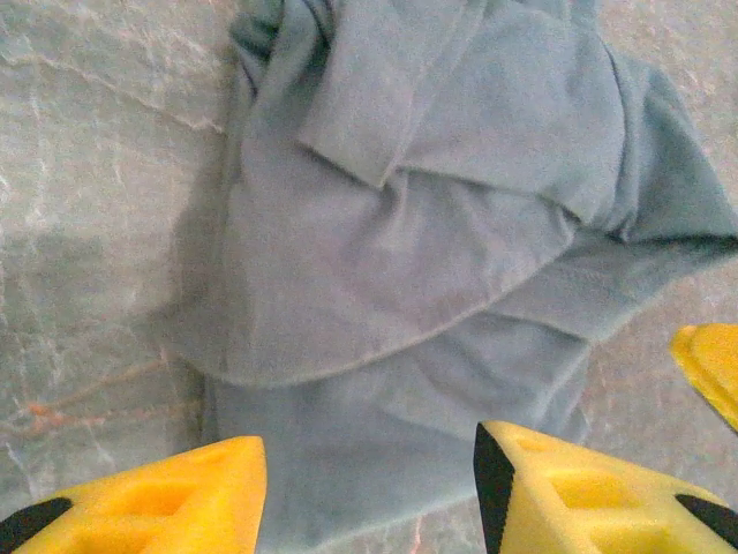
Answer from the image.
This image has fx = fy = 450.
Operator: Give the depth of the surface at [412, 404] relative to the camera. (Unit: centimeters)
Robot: 17.2 centimeters
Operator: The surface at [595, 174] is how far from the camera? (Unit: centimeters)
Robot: 18.5 centimeters
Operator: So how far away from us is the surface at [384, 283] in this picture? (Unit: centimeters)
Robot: 15.4 centimeters
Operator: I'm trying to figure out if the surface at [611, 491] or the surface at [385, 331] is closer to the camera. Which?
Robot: the surface at [611, 491]
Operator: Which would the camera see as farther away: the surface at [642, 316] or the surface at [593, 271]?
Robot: the surface at [642, 316]
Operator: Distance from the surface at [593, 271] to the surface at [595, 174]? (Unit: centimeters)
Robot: 4.6 centimeters
